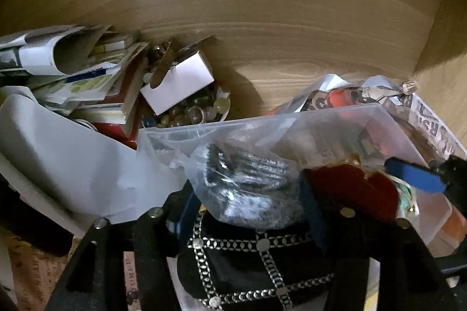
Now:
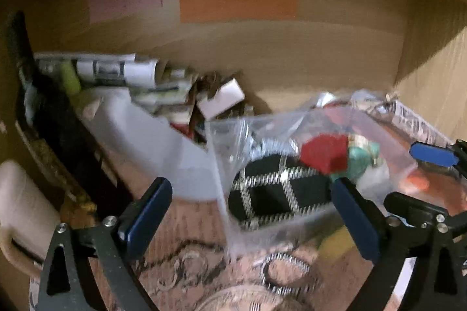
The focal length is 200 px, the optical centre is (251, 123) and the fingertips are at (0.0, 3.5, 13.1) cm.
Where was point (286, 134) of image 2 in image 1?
[274, 134]
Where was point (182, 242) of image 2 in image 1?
[128, 294]
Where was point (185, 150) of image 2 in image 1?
[123, 164]
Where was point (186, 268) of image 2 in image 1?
out of view
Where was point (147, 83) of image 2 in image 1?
[52, 71]
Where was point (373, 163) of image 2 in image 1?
[409, 210]
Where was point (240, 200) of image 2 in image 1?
[194, 264]
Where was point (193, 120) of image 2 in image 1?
[139, 114]
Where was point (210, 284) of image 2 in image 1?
out of view
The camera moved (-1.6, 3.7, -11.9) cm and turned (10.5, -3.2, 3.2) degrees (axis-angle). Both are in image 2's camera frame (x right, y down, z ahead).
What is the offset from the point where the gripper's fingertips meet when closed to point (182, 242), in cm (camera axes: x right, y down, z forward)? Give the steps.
In image 1: (128, 294)
Lens distortion: too large to triangulate
Estimated depth: about 19.7 cm
Right of the camera: about -8.2 cm
Down from the camera: about 14.2 cm
Offset = (right, down, depth) - fingertips = (-8.2, 14.2, 19.7) - (0.0, 3.5, 13.1) = (-8.2, 10.7, 6.6) cm
Would closing now pinch that exact spot? no
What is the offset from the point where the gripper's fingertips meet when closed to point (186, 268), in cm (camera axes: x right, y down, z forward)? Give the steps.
In image 1: out of view, so can't triangulate
Estimated depth: about 16.8 cm
Right of the camera: about -7.3 cm
Down from the camera: about 16.1 cm
Offset = (right, down, depth) - fingertips = (-7.3, 16.1, 16.8) - (0.0, 3.5, 13.1) = (-7.3, 12.6, 3.7) cm
Would closing now pinch that exact spot? no
